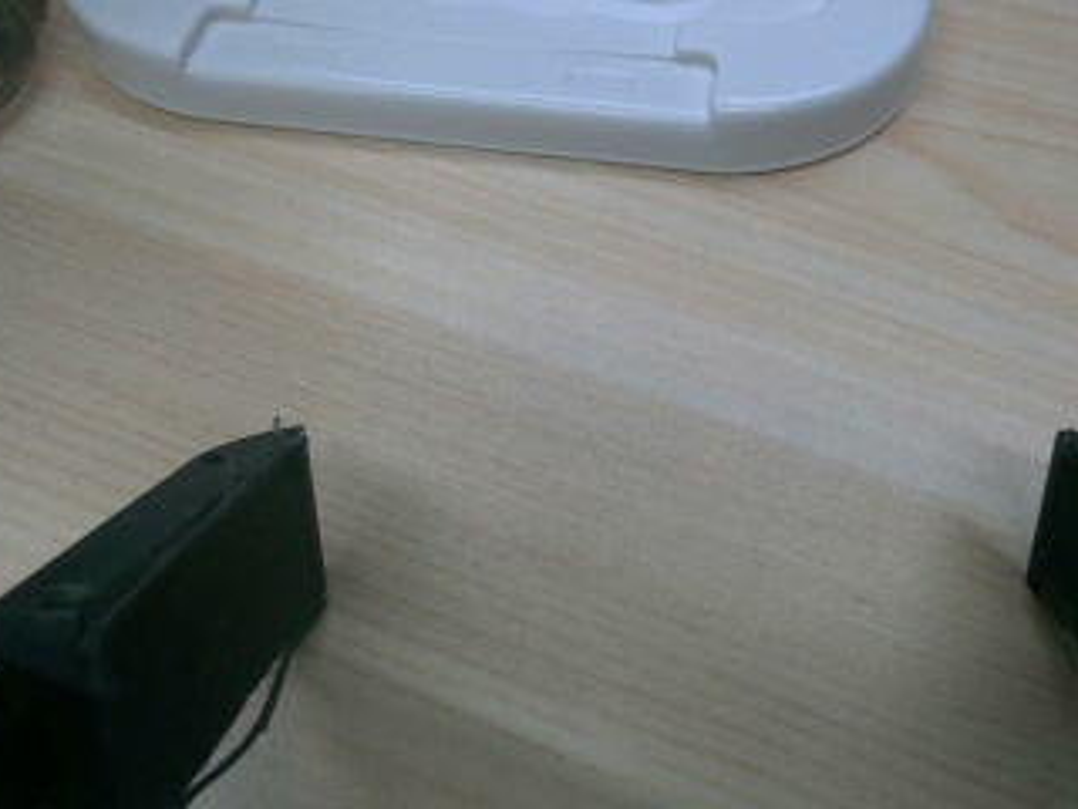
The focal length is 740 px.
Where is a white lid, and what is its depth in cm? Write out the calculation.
Pixel: (702, 85)
Endpoints: (119, 85), (911, 85)
Size in the image = 911 − 119 = 792 px
Real size ≈ 14.6 cm
Depth = focal length × real size ÷ size in the image = 740 × 14.6 ÷ 792 = 13.6 cm
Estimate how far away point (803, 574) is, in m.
0.098
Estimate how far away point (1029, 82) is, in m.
0.141
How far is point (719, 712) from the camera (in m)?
0.090
